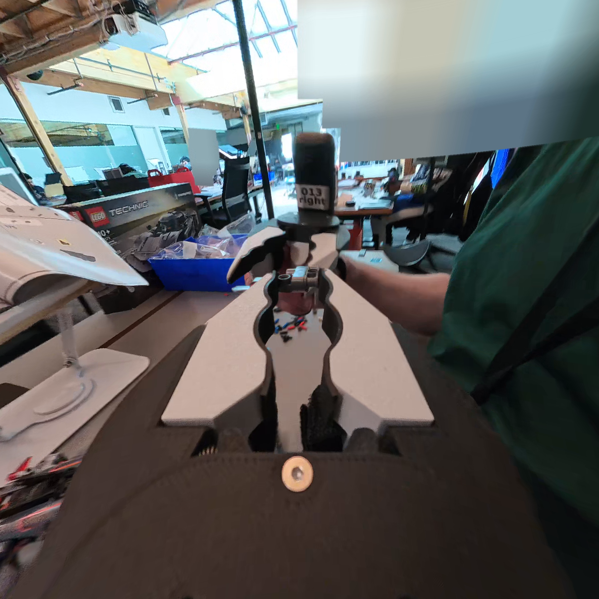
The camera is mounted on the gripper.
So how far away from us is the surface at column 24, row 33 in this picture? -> 4.17 metres.
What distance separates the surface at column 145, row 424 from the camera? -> 0.06 metres.
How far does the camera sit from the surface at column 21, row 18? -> 4.04 metres.
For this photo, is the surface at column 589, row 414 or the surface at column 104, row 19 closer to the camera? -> The surface at column 589, row 414.
